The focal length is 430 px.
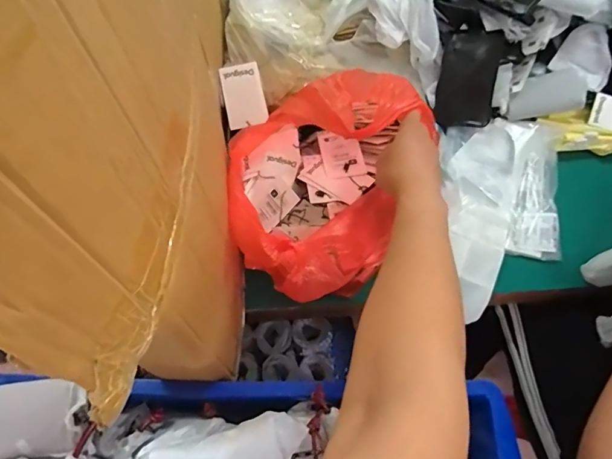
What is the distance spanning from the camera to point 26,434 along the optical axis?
0.420 metres

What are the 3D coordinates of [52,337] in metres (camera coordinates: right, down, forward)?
(-0.118, 0.050, 0.198)

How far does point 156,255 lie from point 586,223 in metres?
0.653

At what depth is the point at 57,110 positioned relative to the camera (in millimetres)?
188

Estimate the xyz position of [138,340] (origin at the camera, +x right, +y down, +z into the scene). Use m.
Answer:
(-0.105, 0.070, 0.267)

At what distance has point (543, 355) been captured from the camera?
2.046ft

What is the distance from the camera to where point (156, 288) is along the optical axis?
0.939ft

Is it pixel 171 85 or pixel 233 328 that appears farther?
pixel 233 328

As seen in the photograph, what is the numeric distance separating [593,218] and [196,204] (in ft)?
2.024

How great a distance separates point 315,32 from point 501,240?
432 mm

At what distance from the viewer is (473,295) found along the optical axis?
0.590m

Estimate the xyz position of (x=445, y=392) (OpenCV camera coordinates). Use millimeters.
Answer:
(76, 89, 233)

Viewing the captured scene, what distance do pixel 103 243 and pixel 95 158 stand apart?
4.3 cm

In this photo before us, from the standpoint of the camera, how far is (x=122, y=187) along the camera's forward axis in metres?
0.239

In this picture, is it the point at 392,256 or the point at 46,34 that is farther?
the point at 392,256

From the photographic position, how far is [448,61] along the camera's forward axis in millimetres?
710

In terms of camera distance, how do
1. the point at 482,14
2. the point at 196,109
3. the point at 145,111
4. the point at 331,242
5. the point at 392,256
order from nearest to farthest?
1. the point at 145,111
2. the point at 392,256
3. the point at 196,109
4. the point at 331,242
5. the point at 482,14

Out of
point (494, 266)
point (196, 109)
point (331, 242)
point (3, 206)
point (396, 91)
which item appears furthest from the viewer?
point (494, 266)

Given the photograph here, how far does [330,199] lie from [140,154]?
0.324 metres

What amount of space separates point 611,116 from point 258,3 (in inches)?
24.00

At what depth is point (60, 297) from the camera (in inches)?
7.76

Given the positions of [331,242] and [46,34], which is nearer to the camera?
[46,34]

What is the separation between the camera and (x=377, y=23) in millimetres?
666
